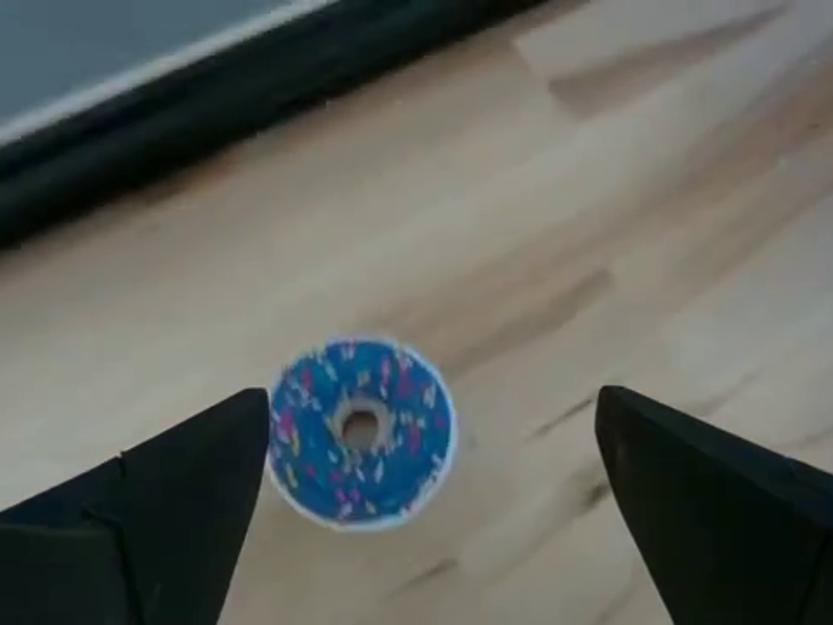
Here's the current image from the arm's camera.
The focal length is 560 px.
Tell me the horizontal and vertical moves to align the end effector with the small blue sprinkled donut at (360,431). 16 millimeters left, 14 millimeters down
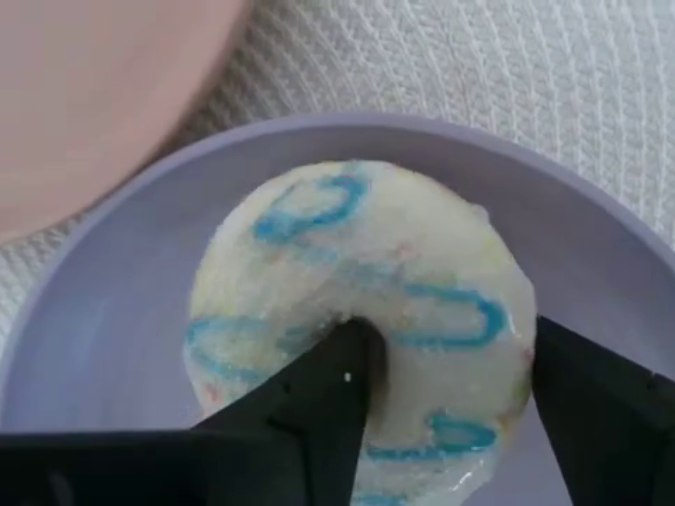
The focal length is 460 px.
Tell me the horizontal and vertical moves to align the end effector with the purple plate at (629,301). 43 millimeters right, 7 millimeters up
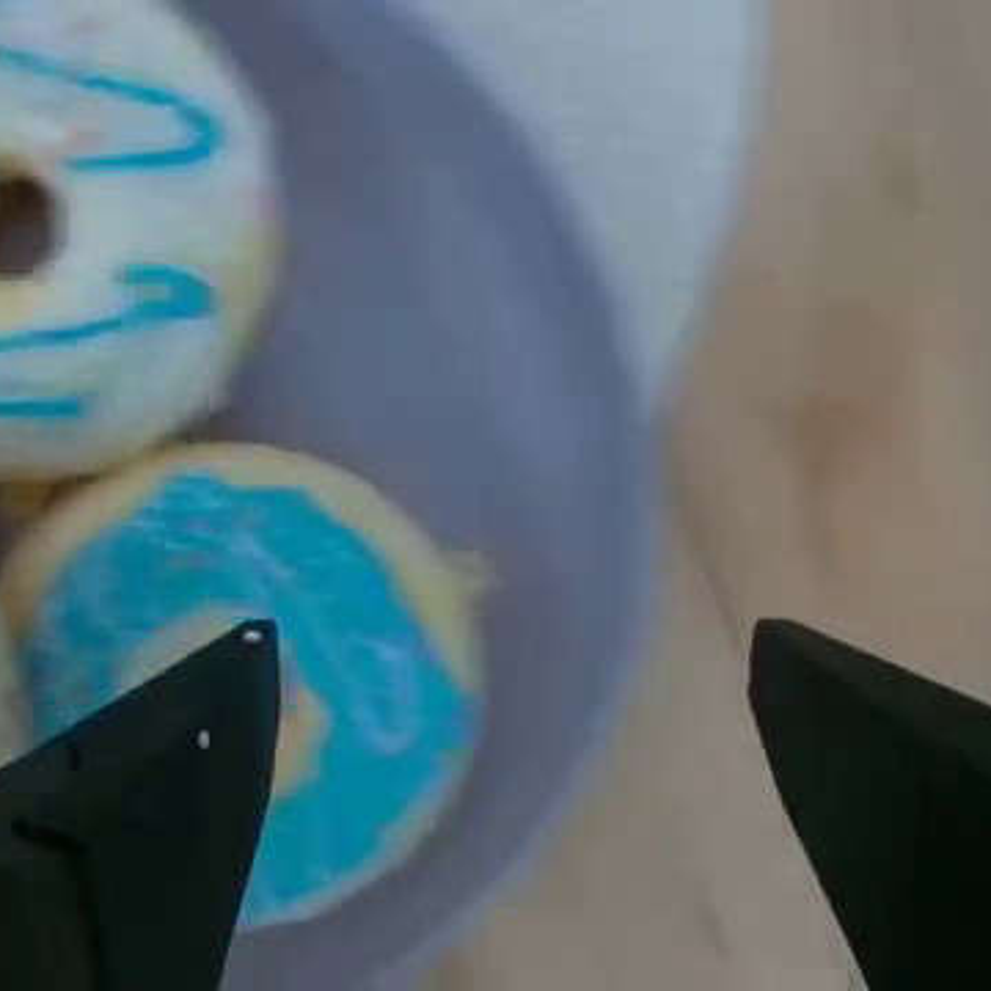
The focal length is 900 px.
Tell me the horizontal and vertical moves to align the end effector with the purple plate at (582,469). 15 millimeters right, 7 millimeters up
